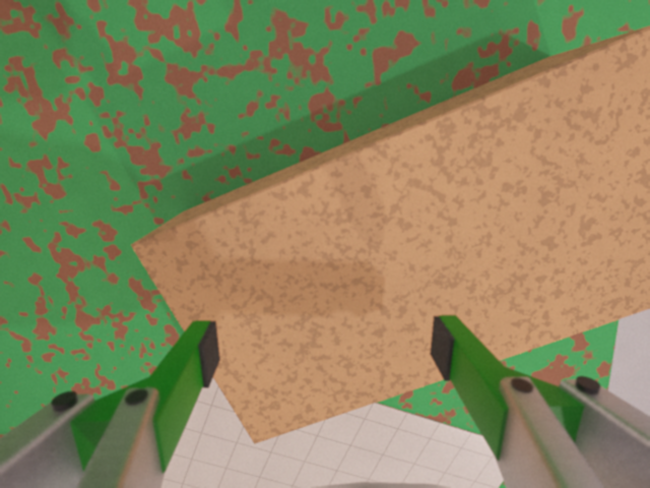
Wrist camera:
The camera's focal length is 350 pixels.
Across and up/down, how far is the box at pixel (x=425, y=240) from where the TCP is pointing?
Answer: Adjust 4.0 cm right and 2.4 cm up.
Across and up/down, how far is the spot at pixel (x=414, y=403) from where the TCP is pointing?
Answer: Adjust 6.3 cm right and 10.8 cm down.
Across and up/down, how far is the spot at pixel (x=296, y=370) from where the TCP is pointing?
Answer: Adjust 1.2 cm left and 3.6 cm down.
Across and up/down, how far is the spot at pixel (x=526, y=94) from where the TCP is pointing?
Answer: Adjust 7.1 cm right and 7.7 cm up.
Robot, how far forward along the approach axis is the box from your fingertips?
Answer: That'd be 2.9 cm.
